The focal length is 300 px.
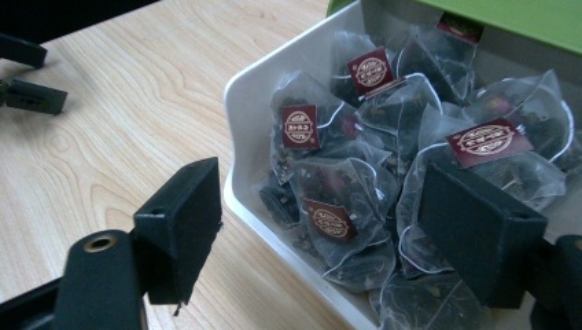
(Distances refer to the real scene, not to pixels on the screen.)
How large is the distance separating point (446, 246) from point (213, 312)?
14.4 cm

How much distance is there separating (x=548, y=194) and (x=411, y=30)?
0.089 m

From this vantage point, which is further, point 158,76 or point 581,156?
point 158,76

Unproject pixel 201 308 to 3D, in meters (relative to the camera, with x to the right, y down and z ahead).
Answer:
(-0.053, 0.086, 0.177)

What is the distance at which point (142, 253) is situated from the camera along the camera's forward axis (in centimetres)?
6.8

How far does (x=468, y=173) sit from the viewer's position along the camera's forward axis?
0.083 metres

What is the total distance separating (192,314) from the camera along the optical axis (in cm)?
17.5

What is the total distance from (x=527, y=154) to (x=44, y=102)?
1.134 ft

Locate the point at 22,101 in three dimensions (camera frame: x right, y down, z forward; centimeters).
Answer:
(-22.9, -5.4, 25.4)

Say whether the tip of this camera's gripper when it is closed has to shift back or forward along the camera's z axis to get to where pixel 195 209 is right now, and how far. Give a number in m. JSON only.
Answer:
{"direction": "back", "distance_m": 0.032}

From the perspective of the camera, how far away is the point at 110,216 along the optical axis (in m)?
0.216

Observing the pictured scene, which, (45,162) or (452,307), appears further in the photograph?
(45,162)

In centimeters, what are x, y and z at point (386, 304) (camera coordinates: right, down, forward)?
(3.7, 5.3, 11.4)

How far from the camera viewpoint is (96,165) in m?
0.245

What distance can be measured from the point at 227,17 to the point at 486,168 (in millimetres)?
386

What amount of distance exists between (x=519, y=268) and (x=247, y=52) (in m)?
0.333

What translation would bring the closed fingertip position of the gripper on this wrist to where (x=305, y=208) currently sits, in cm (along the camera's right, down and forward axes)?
(-0.2, 1.2, 1.6)

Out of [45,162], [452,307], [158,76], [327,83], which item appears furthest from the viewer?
[158,76]

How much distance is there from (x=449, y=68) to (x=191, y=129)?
0.209 meters

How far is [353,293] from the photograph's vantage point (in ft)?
0.421

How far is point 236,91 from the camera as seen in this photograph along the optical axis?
0.439 ft

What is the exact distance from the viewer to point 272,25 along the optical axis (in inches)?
15.03

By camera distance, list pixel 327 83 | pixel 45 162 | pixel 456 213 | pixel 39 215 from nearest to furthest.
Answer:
pixel 456 213 < pixel 327 83 < pixel 39 215 < pixel 45 162

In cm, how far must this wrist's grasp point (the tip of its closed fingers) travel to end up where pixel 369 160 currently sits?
3.6

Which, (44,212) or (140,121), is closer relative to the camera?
(44,212)

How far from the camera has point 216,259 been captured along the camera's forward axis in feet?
0.641

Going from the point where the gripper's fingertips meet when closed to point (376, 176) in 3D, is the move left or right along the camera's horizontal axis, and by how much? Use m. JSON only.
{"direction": "right", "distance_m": 0.027}
